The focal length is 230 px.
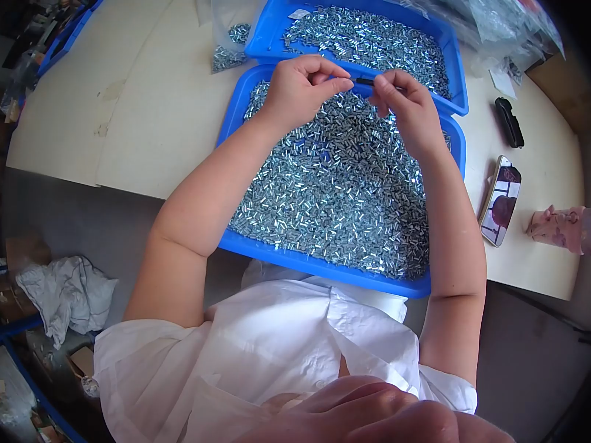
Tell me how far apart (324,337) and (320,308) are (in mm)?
44

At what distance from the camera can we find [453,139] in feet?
0.971

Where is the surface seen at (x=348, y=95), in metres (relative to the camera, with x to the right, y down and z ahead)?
(0.086, -0.194, 0.309)

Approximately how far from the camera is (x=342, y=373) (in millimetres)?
175

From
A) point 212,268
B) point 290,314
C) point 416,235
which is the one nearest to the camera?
point 290,314

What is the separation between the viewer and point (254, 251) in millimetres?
334

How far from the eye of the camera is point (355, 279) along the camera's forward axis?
0.313m

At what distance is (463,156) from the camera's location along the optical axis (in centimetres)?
28.5

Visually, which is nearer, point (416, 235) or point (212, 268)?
point (416, 235)

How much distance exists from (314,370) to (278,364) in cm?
3.4

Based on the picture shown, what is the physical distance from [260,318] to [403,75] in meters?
0.305

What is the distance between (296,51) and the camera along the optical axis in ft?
1.058

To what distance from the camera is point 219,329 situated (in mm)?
171

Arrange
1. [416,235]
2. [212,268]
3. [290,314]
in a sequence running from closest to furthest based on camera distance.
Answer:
1. [290,314]
2. [416,235]
3. [212,268]

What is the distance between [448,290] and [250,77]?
424 mm

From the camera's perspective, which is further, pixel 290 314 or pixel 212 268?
pixel 212 268

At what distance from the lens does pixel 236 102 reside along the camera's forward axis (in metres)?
0.307

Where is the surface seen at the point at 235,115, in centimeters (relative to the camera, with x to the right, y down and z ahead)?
(-8.7, -16.2, 31.3)

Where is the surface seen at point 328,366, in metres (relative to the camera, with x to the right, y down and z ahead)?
(0.034, 0.134, 0.179)

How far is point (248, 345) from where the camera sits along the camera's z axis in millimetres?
183

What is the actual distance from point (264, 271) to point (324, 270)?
17.1 cm

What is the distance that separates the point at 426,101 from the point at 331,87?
10.8 cm
